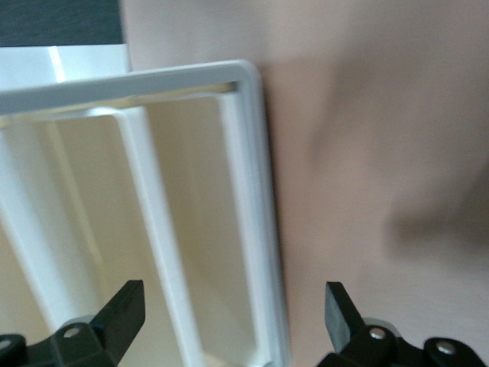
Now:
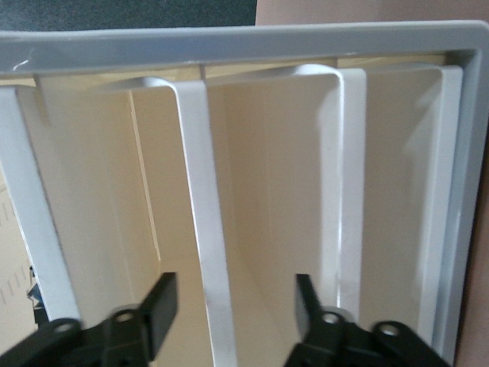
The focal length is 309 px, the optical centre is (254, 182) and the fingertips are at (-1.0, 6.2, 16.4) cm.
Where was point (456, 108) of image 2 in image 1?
[242, 122]
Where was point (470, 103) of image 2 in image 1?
[248, 118]
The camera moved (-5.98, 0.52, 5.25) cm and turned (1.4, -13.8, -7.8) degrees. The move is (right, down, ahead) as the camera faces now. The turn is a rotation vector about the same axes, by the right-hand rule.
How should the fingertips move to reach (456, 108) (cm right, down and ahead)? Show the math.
Same point in image 1: (242, 122)
Lens distortion: small
Corrected for the turn = (242, 122) rotated by (-1.4, 13.8, 7.8) degrees = (325, 133)
Disparity in x = 325 − 456 = -131 px
Pixels from centre = 325 − 254 = 71 px
Depth = (focal length × move right − pixels from centre × move ahead) / disparity = (309 × (-5.98) − 71 × 5.25) / (-131) = (-1847.82 − 372.75) / (-131) = -2220.57 / (-131) = 17.0 cm
Right of the camera ≈ 11.3 cm
Down from the camera ≈ -4.1 cm
From the fingertips = (right, down, depth) − fingertips = (11.3, -4.1, 17.0) − (-1.0, 6.2, 16.4) = (12.3, -10.3, 0.6) cm
Between the fingers? no
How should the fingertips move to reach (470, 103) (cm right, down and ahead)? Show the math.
Same point in image 1: (248, 118)
Lens distortion: small
Corrected for the turn = (248, 118) rotated by (-1.4, 13.8, 7.8) degrees = (332, 129)
Disparity in x = 332 − 470 = -138 px
Pixels from centre = 332 − 254 = 78 px
Depth = (focal length × move right − pixels from centre × move ahead) / disparity = (309 × (-5.98) − 78 × 5.25) / (-138) = (-1847.82 − 409.5) / (-138) = -2257.32 / (-138) = 16.4 cm
Right of the camera = (x − centre x) × depth / focal length = (470 − 254) × 16.4 / 309 = 11.5 cm
Down from the camera = (y − centre y) × depth / focal length = (103 − 182) × 16.4 / 309 = -4.2 cm
From the fingertips = (right, down, depth) − fingertips = (11.5, -4.2, 16.4) − (-1.0, 6.2, 16.4) = (12.5, -10.4, 0.0) cm
Between the fingers? no
